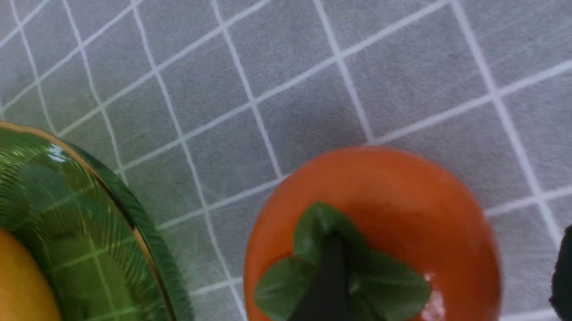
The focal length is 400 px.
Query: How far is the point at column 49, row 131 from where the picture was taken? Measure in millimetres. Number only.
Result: 275
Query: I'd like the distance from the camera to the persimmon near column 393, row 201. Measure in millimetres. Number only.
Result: 112
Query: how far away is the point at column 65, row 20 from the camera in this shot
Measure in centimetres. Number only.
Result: 25.3
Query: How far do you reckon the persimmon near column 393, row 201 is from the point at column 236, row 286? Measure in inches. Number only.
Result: 5.1
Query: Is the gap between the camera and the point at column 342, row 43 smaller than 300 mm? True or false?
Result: true
